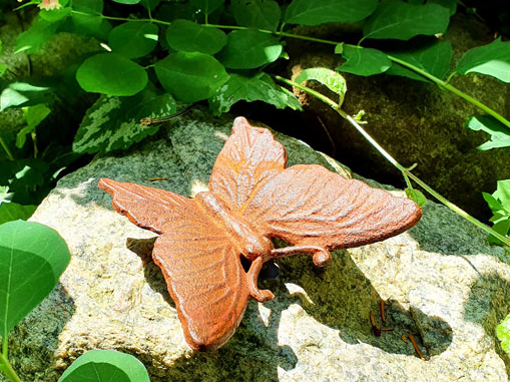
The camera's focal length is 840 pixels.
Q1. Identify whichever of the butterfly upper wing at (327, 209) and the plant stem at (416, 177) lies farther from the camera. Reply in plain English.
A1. It's the plant stem.

